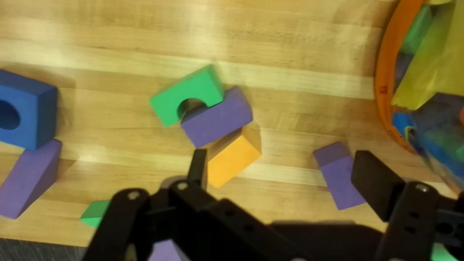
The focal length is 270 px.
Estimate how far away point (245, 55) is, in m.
0.31
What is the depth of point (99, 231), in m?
0.09
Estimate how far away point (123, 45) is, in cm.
31.4
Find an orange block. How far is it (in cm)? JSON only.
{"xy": [236, 151], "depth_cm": 32.7}
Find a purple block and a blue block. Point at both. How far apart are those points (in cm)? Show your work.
Purple block: at (31, 178), depth ≈ 33.7 cm
Blue block: at (28, 95), depth ≈ 30.5 cm
Gap in the image plane ≈ 10.3 cm
Depth gap = 33.7 − 30.5 = 3.2 cm
Straight-line distance = √(gap in the image plane² + depth gap²) = √(10.3² + 3.2²) = 10.8 cm
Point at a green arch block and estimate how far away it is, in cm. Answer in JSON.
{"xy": [198, 86], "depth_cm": 29.3}
